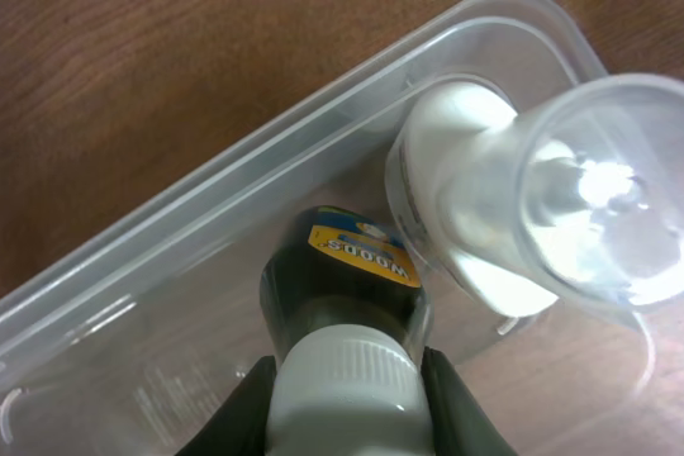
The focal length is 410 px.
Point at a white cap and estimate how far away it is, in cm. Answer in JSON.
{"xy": [348, 399], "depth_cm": 6.9}
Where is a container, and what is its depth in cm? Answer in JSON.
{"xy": [95, 366], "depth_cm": 22.2}
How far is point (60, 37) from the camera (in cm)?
21.3
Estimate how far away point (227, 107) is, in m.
0.206
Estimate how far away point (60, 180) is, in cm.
21.7
